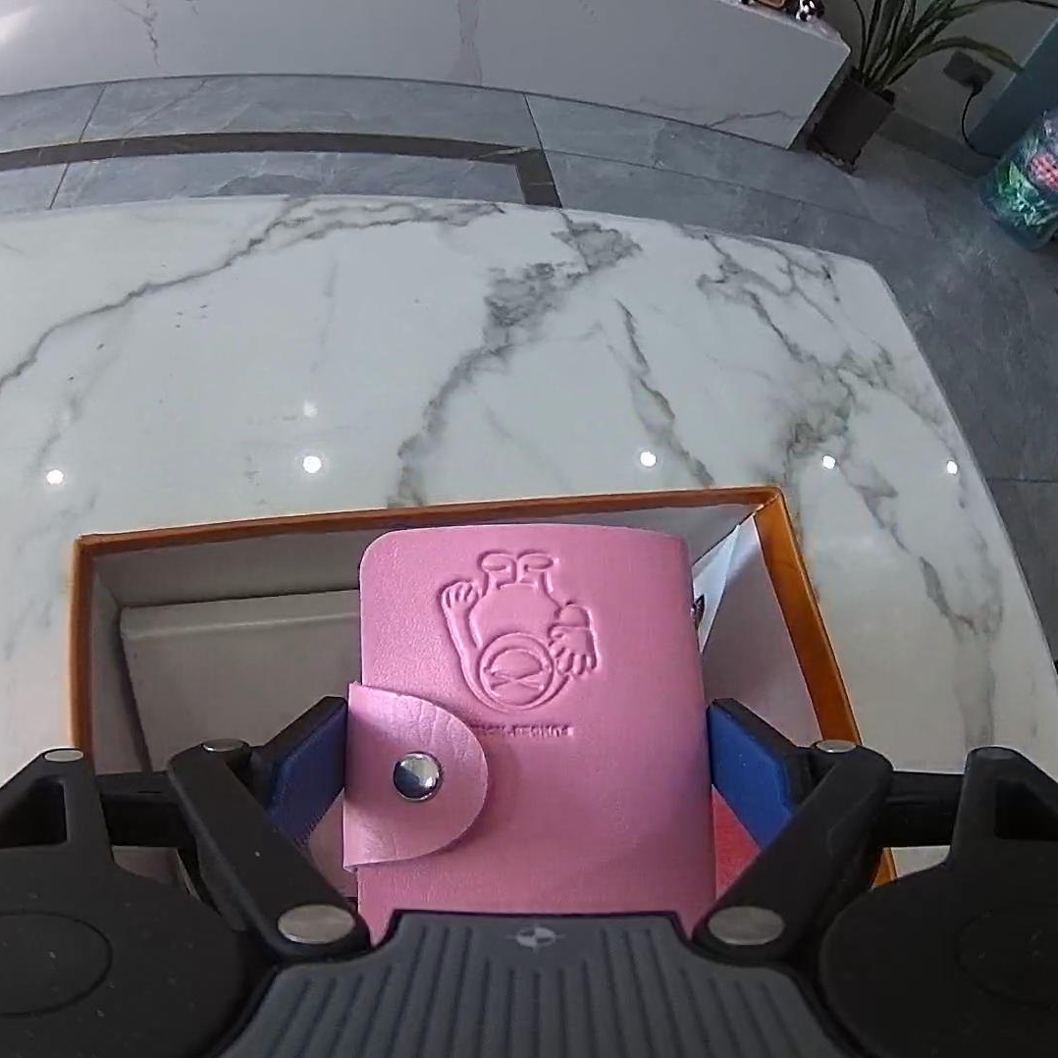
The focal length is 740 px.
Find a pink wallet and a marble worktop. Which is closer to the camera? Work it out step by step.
Pink wallet: at (531, 726), depth ≈ 12.9 cm
Marble worktop: at (237, 353), depth ≈ 30.8 cm
Depths: 12.9 < 30.8
Answer: pink wallet
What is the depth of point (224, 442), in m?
0.288
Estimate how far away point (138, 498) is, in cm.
26.7
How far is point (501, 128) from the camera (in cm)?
106.1
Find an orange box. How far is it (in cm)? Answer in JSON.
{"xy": [84, 648], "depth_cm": 14.6}
